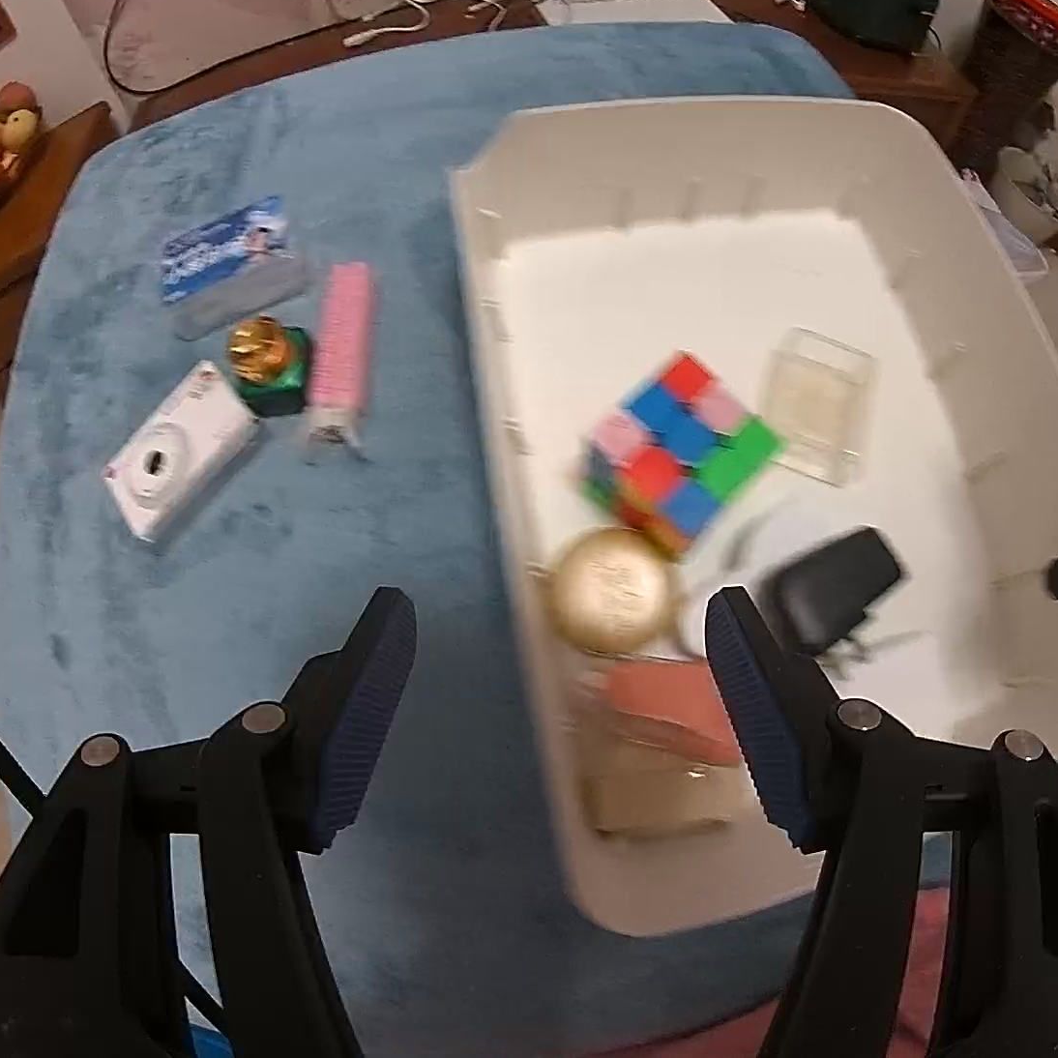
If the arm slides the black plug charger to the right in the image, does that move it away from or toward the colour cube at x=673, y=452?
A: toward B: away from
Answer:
B: away from
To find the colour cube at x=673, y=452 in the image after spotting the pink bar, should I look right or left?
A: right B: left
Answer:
A: right
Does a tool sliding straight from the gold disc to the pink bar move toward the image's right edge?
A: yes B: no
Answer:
B: no
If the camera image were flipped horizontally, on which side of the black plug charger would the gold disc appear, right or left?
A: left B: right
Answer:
B: right
